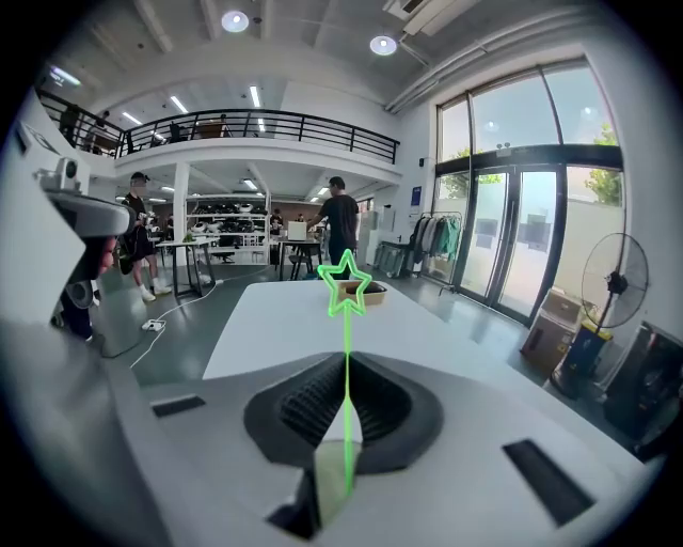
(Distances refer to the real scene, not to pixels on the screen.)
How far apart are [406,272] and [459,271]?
4.394 ft

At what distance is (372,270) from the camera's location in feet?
14.058

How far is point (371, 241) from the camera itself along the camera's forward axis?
15.746 feet

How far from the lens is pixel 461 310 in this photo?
2.285 meters

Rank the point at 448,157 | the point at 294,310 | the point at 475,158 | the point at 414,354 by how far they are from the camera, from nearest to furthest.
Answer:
the point at 414,354
the point at 294,310
the point at 475,158
the point at 448,157

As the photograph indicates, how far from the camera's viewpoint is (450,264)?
3289 millimetres

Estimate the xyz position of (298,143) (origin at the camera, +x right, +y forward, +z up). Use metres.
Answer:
(-1.104, 3.014, 2.899)

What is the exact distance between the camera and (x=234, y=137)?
2.721m

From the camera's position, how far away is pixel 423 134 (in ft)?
10.323

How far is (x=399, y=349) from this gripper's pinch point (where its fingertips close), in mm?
286

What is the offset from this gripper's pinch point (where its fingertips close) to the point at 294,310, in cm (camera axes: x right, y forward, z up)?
(-15.0, 35.1, -6.2)

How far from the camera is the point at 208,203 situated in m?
3.156

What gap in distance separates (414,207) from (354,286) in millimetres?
3976

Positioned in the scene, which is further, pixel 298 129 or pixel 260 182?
pixel 260 182

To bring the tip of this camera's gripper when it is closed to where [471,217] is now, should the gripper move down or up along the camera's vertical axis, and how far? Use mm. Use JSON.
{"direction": "up", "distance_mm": 1130}

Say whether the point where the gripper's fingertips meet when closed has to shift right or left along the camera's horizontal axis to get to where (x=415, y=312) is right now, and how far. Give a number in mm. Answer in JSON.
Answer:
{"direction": "right", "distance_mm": 238}

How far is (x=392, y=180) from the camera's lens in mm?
4134

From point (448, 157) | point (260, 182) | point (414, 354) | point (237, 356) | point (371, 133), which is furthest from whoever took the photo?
point (260, 182)

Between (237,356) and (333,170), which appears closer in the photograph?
(237,356)

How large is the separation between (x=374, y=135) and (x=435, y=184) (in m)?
2.279

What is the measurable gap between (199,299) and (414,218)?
4.605m

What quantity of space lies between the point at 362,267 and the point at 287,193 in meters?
4.421

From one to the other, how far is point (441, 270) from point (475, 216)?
148.7 cm

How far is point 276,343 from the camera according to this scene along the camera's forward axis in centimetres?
31.4

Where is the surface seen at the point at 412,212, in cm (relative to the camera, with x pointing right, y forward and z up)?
(168.4, 384.3, 152.8)

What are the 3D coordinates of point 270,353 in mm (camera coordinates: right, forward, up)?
(-152, 284, -163)
